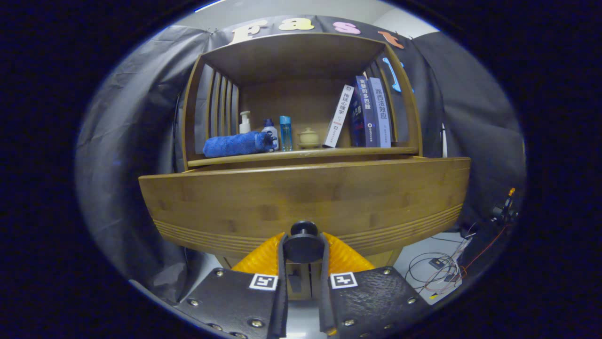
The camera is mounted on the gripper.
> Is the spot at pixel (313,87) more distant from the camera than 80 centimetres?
No
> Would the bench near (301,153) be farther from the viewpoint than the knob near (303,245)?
Yes
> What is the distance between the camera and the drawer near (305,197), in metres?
The camera is separated from the drawer near (305,197) by 0.137 metres.
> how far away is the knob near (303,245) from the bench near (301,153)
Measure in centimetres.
Going straight from the bench near (301,153) to the knob near (303,245) covers 19.8 centimetres.
